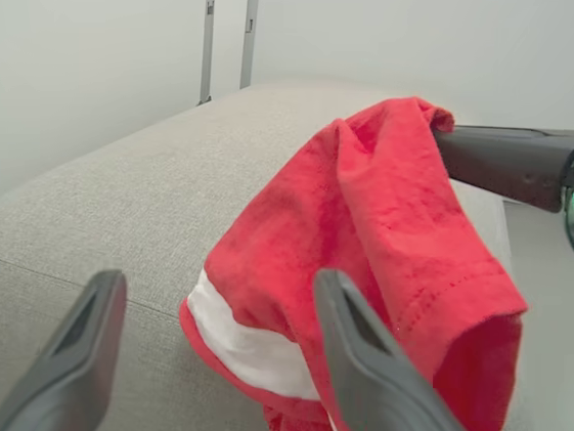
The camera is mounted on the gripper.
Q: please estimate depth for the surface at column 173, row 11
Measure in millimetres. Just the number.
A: 1279
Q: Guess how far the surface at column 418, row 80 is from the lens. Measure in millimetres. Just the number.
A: 1355
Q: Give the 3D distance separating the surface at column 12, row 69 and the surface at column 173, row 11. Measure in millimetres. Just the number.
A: 582
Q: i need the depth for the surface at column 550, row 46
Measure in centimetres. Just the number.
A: 124.8
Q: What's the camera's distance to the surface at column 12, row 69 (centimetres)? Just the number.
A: 79.1
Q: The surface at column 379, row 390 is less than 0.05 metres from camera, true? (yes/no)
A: no
